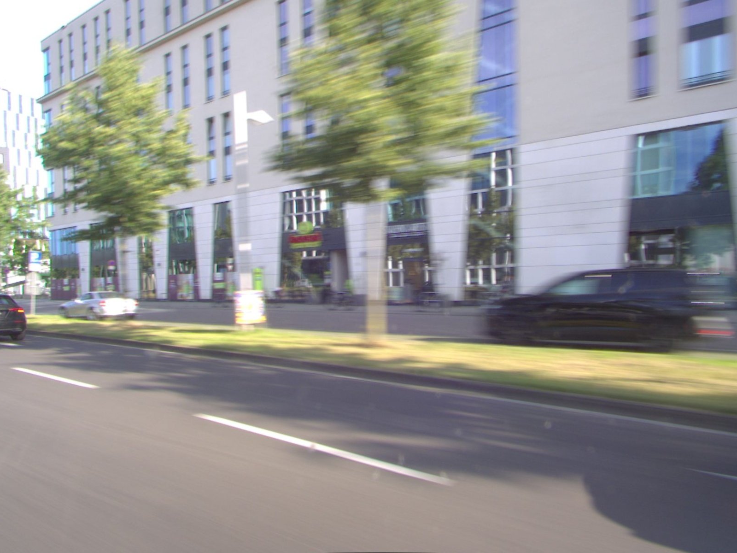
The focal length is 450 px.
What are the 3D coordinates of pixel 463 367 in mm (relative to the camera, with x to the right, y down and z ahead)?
(1599, 1467, 7557)

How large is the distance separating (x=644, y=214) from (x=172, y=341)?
58.9 feet

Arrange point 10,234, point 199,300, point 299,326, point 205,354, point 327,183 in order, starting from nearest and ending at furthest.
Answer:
point 205,354, point 327,183, point 299,326, point 10,234, point 199,300

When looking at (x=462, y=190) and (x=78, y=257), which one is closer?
(x=462, y=190)

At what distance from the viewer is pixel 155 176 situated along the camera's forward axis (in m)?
13.5

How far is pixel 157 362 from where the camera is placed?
9470mm

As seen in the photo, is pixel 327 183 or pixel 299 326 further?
pixel 299 326

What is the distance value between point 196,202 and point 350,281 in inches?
612

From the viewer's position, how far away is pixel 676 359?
7476 mm

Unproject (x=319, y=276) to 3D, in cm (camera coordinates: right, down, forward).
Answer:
(-300, 0, 2775)

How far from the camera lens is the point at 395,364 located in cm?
800

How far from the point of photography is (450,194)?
22.7 meters

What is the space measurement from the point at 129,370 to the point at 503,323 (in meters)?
7.54

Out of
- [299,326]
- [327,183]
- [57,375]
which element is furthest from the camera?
[299,326]

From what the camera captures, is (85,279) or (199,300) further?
(85,279)

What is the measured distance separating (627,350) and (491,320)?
9.51ft

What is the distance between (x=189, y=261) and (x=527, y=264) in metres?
25.1

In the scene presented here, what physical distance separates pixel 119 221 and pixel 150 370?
9.22m

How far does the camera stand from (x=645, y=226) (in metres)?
18.1

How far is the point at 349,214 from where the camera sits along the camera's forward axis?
26137 millimetres

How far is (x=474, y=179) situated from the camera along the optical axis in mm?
8703

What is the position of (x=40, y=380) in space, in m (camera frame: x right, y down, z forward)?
(-5.41, 1.65, 7.55)

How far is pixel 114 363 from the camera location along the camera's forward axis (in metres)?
9.39
